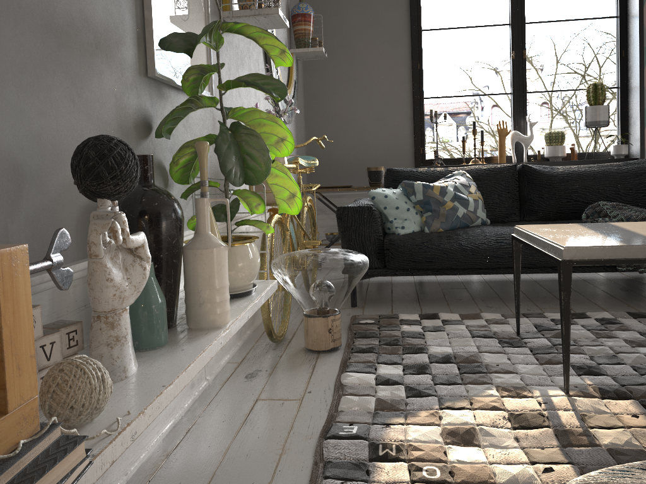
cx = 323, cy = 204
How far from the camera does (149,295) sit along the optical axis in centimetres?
127

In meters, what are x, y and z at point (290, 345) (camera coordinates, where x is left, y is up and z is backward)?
(0.15, -0.64, -2.54)

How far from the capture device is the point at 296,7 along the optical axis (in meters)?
4.22

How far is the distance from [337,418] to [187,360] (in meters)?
0.72

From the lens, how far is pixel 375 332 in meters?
2.60

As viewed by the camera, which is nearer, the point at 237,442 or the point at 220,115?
the point at 237,442

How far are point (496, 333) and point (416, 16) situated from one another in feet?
10.6

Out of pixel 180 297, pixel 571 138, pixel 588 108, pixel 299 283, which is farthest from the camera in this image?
pixel 571 138

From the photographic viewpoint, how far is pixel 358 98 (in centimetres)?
476

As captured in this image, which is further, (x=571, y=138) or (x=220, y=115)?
(x=571, y=138)

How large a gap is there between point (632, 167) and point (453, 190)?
1.19 meters

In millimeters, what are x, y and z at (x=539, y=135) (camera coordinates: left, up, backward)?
(-13248, 4218, -34222)

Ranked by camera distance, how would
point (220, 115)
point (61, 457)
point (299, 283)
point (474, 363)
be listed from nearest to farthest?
1. point (61, 457)
2. point (474, 363)
3. point (299, 283)
4. point (220, 115)

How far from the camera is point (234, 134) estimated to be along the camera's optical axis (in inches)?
69.5

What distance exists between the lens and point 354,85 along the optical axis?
4761mm

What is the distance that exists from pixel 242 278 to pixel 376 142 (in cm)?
320

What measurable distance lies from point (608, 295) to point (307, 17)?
9.20 feet

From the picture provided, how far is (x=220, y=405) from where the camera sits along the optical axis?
1897mm

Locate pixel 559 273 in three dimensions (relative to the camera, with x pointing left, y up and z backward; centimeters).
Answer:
(-77, -22, -180)

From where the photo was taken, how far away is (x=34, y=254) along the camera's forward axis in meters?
1.14

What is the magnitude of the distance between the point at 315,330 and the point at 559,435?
43.1 inches

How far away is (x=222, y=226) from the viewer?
237 centimetres

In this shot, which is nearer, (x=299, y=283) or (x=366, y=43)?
(x=299, y=283)
